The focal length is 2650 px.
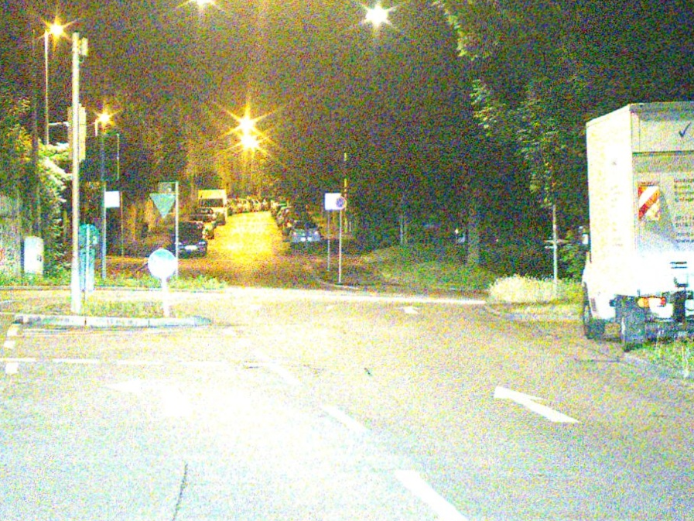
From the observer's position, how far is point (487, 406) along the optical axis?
909 inches

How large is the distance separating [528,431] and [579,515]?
5704 mm

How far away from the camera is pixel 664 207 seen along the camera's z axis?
31546 millimetres

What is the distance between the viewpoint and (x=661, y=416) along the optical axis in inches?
886

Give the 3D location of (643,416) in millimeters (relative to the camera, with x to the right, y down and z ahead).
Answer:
(2508, 1307, 22496)

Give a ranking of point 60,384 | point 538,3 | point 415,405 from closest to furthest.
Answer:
point 415,405 → point 60,384 → point 538,3

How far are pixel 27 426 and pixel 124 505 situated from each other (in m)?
5.61

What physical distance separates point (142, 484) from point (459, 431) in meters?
4.83

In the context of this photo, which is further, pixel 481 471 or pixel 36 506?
pixel 481 471

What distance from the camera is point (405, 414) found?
21811 mm

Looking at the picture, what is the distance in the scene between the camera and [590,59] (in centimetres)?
4297

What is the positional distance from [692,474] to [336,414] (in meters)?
5.04

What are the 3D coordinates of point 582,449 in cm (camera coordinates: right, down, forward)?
(166, 132, 1876)

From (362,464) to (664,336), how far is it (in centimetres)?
1622

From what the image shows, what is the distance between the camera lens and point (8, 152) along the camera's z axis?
7495cm

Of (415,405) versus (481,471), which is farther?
(415,405)

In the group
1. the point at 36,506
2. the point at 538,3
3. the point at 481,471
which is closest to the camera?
the point at 36,506

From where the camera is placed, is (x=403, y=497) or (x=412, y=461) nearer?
(x=403, y=497)

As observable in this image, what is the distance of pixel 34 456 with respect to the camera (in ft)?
56.7

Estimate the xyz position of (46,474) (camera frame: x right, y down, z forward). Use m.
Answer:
(-1.85, 1.31, 16.28)

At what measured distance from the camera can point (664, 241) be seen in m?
31.7

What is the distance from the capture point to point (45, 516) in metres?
14.2

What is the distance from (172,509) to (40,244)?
61.6 metres
